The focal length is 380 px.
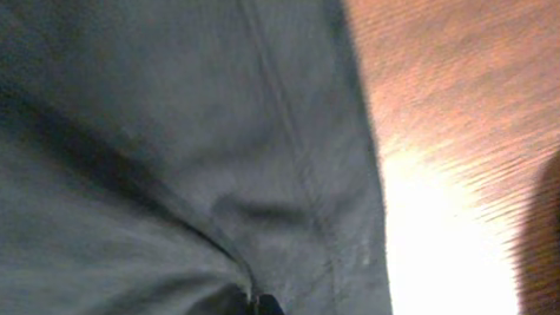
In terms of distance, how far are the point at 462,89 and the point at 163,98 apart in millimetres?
107

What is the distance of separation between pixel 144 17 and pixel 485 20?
0.383 ft

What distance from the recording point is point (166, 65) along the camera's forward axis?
0.420 ft

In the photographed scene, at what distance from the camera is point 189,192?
0.445 feet

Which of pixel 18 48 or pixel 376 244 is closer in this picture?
pixel 18 48

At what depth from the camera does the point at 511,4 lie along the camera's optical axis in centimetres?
14.1

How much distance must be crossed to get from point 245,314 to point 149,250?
0.071 meters

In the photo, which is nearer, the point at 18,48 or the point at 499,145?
the point at 18,48

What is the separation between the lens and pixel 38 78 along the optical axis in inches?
4.82

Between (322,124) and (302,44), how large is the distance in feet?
0.093

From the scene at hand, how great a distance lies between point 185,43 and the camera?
0.128 m

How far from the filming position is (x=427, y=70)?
0.461 feet

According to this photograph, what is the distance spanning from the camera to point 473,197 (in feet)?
0.503

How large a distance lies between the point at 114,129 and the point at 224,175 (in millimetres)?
41

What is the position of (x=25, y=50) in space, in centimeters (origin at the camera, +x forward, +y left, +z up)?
(12.0, 8.4, 3.5)

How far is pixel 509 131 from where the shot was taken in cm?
15.0

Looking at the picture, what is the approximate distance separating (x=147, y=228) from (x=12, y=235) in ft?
0.161

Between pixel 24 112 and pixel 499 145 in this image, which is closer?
pixel 24 112

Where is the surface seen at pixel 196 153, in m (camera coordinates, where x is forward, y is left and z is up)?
(0.134, 0.030, 0.001)

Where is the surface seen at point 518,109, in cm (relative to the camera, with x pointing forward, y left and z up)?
(14.9, -8.8, 1.8)

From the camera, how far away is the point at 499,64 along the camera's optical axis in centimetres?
14.4
